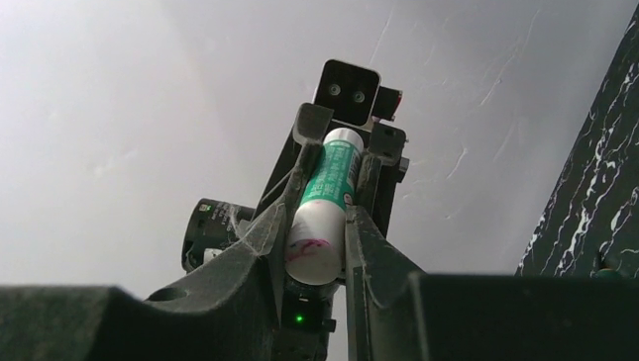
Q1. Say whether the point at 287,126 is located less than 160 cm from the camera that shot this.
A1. yes

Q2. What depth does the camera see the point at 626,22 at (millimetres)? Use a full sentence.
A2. The point at 626,22 is at a depth of 579 mm.

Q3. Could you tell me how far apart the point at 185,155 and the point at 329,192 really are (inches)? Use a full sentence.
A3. The real-world distance between the point at 185,155 and the point at 329,192 is approximately 24.0 in.

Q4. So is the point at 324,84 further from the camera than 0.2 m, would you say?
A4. yes

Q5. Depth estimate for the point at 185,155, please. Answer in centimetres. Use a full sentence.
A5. The distance from the camera to the point at 185,155 is 72.0 cm.

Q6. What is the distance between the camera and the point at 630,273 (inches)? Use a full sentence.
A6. Relative to the camera, the point at 630,273 sits at a depth of 18.2 in.

